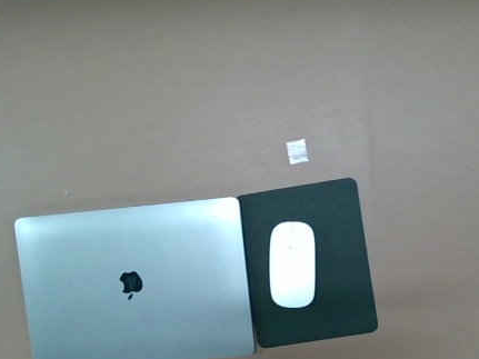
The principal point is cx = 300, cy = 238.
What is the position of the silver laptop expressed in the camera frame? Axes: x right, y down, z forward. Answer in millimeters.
-226, 63, 561
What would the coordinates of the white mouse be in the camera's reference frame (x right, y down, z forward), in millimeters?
-10, 29, 565
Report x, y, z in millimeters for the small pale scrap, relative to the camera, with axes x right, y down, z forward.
-2, -108, 559
